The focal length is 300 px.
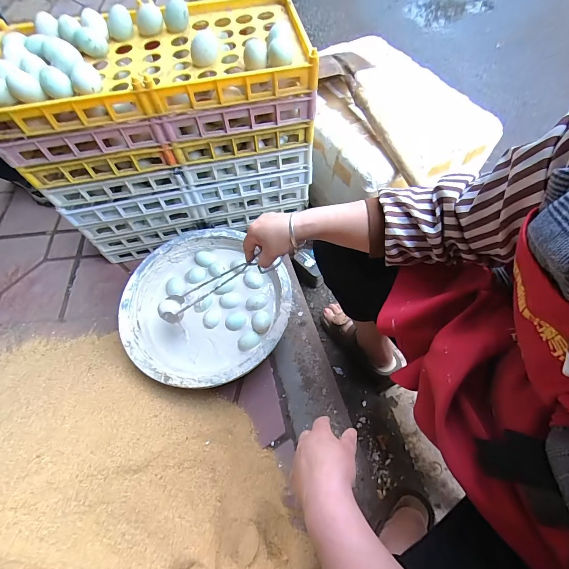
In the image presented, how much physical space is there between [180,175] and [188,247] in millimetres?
196

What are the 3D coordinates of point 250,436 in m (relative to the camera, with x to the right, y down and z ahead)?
(-0.073, 0.329, 0.649)

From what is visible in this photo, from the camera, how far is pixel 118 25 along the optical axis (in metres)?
0.612

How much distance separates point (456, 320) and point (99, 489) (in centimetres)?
62.3

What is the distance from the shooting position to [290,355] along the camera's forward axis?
733 millimetres

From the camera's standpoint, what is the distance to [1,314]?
2.738 feet

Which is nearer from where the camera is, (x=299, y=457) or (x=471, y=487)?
(x=471, y=487)

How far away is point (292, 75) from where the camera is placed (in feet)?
1.732

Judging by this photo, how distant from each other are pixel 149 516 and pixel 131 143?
68.9 centimetres

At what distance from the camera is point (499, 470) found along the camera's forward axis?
0.264 metres

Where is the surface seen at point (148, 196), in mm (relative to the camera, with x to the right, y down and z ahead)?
(-319, -207, 704)

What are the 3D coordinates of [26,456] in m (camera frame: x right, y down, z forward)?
(-0.436, 0.292, 0.506)

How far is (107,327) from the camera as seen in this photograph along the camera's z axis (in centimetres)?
79.6

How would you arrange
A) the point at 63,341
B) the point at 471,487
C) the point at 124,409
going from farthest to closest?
1. the point at 63,341
2. the point at 124,409
3. the point at 471,487

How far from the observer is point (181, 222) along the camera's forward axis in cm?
80.3

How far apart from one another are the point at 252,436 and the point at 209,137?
63.1 centimetres

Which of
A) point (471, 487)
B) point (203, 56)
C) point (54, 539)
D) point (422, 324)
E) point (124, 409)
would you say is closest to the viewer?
point (471, 487)

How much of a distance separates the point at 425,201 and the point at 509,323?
0.571ft

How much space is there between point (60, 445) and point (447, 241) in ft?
2.322

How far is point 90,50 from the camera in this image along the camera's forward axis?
585mm

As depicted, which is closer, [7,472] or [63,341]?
[7,472]

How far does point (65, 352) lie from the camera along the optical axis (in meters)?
0.749

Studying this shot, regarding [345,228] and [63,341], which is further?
[63,341]
